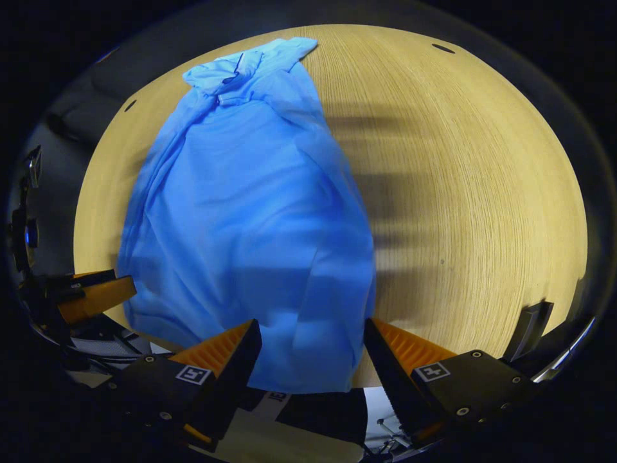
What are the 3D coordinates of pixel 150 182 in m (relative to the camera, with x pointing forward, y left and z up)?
(0.162, 0.164, 0.059)

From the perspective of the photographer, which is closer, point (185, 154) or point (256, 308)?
point (256, 308)

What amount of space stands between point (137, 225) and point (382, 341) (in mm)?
254

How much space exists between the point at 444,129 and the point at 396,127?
0.167 feet

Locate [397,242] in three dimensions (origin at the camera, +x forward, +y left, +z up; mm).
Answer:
(137, -64, -8)

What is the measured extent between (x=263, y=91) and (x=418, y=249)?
0.22 metres

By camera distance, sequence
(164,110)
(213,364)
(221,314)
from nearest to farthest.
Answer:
(213,364), (221,314), (164,110)

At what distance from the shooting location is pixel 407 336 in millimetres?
100

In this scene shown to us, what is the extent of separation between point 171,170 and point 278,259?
0.523 ft

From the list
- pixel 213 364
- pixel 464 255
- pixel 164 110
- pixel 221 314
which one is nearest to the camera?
pixel 213 364

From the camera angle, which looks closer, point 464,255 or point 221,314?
point 464,255

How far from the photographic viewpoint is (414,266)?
0.13 metres

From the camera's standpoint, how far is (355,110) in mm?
159

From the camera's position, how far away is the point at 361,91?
0.16m

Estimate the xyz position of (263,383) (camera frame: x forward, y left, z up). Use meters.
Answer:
(0.136, 0.041, -0.157)

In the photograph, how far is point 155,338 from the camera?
179 mm

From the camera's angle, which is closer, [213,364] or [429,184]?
[213,364]

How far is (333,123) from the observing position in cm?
16.0

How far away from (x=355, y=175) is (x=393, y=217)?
4.6 centimetres

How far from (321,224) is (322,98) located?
0.492 ft

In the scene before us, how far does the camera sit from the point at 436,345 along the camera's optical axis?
0.273ft

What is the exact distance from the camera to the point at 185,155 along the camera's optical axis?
174 millimetres

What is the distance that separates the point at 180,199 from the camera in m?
0.17
